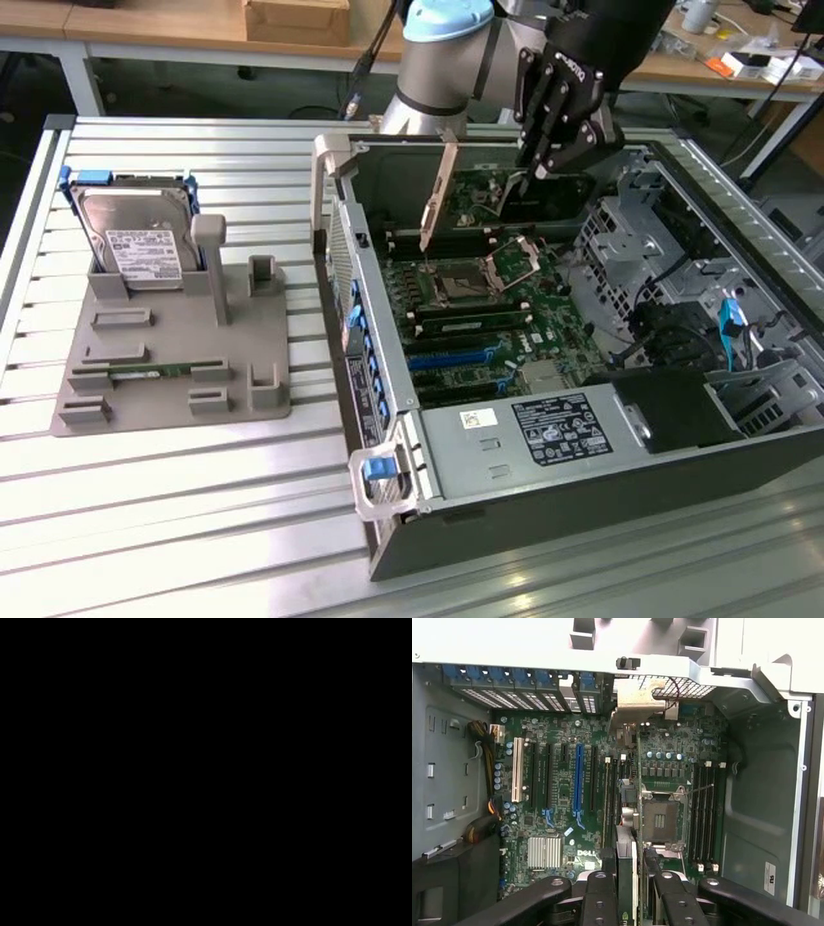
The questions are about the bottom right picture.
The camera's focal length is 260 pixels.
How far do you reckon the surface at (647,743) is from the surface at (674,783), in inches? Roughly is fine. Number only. 3
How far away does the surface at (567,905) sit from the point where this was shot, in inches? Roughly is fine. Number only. 4
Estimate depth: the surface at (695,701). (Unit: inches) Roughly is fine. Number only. 13
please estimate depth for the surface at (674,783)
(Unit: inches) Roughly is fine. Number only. 14
